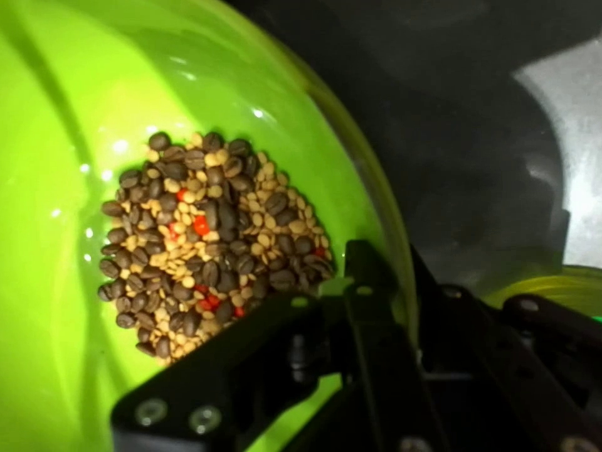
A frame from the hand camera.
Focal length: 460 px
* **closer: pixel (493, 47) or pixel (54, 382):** pixel (493, 47)
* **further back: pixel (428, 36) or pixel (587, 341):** pixel (428, 36)
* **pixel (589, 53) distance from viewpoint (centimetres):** 16
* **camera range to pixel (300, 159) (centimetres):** 18
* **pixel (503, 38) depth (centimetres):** 17
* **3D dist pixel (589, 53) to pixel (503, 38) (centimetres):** 3
